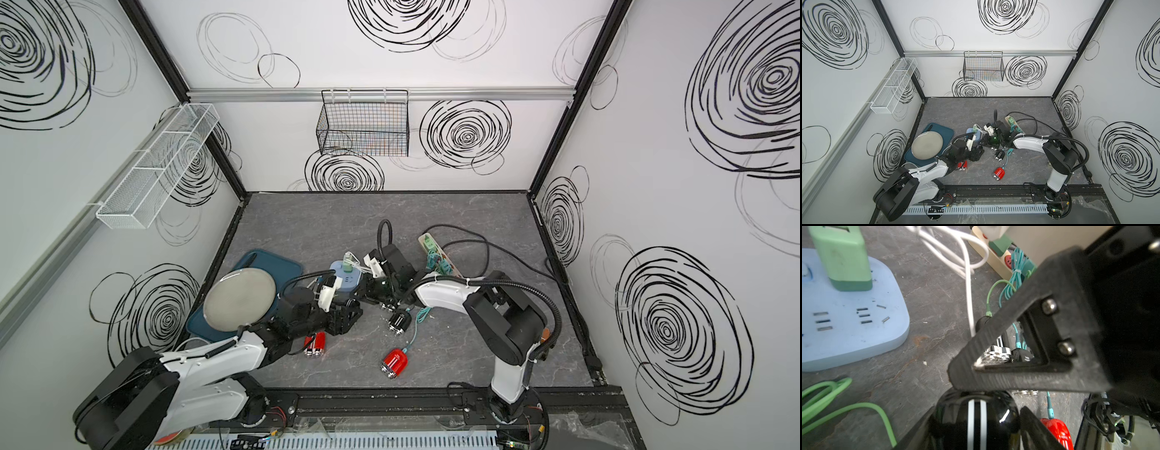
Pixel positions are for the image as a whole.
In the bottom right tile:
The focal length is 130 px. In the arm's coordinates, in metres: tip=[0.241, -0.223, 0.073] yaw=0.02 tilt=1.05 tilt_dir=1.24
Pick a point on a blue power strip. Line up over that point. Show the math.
Blue power strip: pixel (859, 334)
Spot straight below the gripper: (979, 410)
Offset right in the picture ≈ -0.096 m
Offset up in the picture ≈ 0.055 m
Picture right, in the arm's axes = (cos(yaw), sin(yaw)) = (cos(0.02), sin(0.02)) = (1.000, 0.020)
Picture up, in the arm's axes = (-sin(yaw), cos(yaw)) = (-0.020, 1.000)
Move = offset right · picture right + offset up · picture up = -0.096 · (1.000, 0.020) + 0.055 · (-0.020, 1.000) = (-0.097, 0.053) m
Goal = tip + move = (0.241, -0.223) + (-0.097, 0.053) = (0.144, -0.170) m
Length of the move = √((-0.097)² + 0.053²) = 0.111 m
Lined up before moving (within 0.02 m)? 0.111 ≥ 0.02, so no
